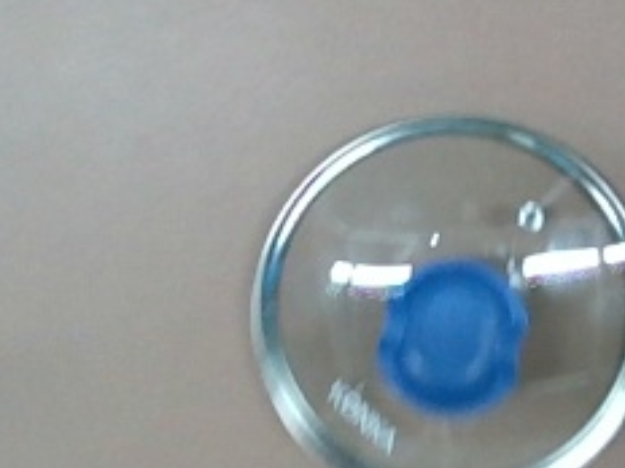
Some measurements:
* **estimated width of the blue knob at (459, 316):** 52 mm
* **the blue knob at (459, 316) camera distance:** 399 mm
